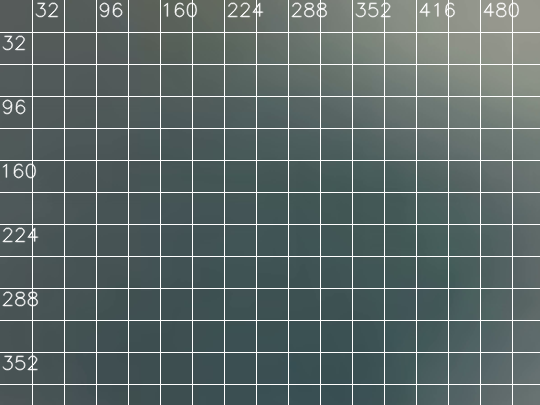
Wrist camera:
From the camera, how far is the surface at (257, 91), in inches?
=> 6.1 in
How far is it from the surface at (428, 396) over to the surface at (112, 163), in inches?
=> 3.0 in
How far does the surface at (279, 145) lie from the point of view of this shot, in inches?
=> 6.2 in
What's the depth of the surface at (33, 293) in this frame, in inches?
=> 6.7 in
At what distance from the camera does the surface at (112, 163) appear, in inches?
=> 6.3 in
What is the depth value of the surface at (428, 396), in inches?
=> 6.9 in
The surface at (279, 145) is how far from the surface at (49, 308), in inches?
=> 2.1 in
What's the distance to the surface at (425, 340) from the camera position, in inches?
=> 6.8 in
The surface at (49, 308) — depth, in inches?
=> 6.7 in
